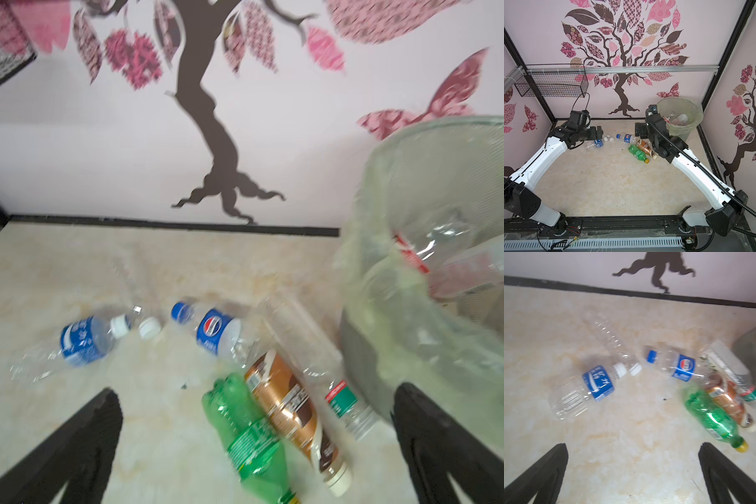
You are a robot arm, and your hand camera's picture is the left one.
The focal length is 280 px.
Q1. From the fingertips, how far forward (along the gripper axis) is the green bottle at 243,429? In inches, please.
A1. approximately 5.6 inches

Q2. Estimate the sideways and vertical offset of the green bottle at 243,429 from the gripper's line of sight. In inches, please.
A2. left 0.5 inches and down 9.9 inches

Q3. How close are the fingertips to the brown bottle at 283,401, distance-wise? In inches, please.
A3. approximately 11.5 inches

